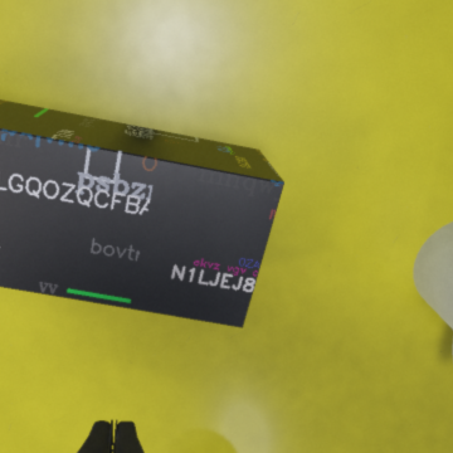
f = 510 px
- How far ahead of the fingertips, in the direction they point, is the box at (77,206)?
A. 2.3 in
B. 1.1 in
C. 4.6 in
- C
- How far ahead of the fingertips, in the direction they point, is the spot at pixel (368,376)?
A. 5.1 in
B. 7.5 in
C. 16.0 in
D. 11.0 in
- B
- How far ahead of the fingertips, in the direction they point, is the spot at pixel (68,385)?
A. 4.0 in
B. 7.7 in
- B
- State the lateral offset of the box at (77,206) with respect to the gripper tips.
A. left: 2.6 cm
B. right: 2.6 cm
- A
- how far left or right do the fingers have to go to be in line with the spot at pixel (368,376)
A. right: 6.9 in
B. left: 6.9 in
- A
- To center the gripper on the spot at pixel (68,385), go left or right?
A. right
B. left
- B
